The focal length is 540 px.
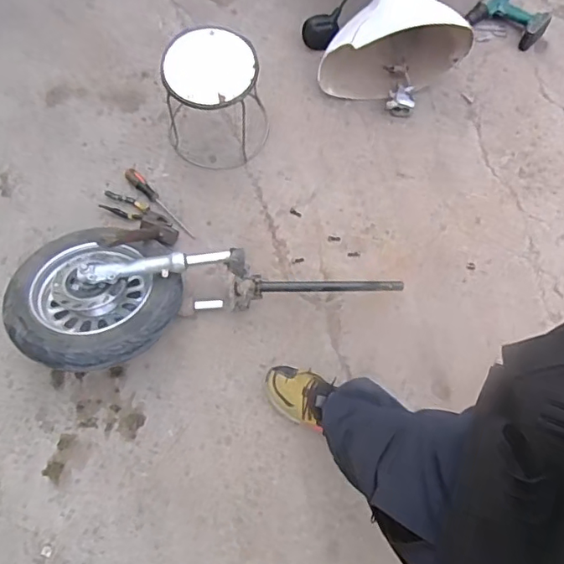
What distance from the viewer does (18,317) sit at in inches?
46.03

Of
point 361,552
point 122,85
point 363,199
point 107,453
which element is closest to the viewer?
point 361,552

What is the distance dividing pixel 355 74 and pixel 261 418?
3.040 feet

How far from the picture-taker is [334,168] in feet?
4.659

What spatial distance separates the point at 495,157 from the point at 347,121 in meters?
0.407

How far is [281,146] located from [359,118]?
8.90 inches

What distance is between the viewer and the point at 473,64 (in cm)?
148.9

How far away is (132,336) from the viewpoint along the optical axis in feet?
3.696

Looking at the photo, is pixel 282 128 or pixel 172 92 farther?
pixel 282 128

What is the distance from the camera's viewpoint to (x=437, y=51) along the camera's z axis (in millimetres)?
1436

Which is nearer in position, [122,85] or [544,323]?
[544,323]

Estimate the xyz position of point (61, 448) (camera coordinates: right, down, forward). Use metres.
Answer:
(-0.482, 0.368, 1.213)

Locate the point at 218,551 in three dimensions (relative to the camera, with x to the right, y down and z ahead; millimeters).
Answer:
(-132, 567, 1134)

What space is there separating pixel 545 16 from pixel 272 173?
0.916 m

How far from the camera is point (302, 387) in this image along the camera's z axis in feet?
3.812

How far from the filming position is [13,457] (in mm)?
1205

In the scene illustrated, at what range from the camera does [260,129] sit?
4.788 feet

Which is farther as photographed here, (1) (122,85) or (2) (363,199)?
(1) (122,85)

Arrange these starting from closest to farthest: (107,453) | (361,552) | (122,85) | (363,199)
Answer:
1. (361,552)
2. (107,453)
3. (363,199)
4. (122,85)

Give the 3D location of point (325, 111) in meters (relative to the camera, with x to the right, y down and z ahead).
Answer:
(0.122, -0.463, 1.476)

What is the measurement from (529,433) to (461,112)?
1.275 metres

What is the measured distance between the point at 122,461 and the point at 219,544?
277 millimetres

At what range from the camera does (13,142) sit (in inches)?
59.09
